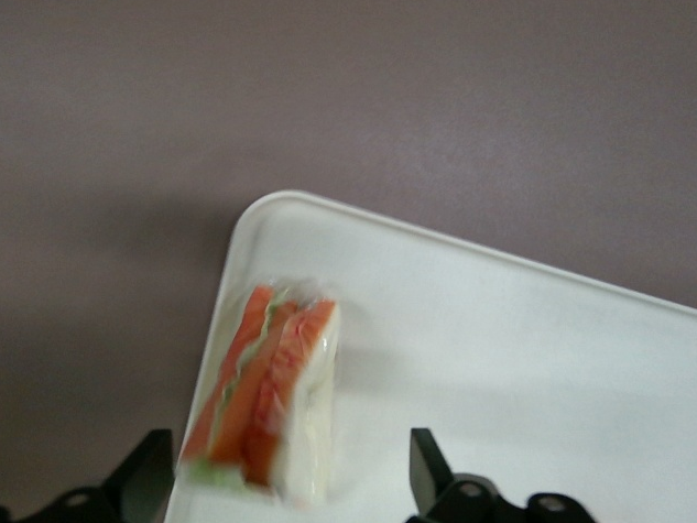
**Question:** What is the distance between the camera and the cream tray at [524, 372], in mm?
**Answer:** 275 millimetres

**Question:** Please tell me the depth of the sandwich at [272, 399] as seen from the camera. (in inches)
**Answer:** 8.3 inches

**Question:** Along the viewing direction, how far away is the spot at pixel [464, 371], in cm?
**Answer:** 27.5 centimetres

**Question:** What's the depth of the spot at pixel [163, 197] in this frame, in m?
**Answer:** 0.259 metres

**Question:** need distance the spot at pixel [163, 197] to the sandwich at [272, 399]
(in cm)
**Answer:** 13.9 centimetres

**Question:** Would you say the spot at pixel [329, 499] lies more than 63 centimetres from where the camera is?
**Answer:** no

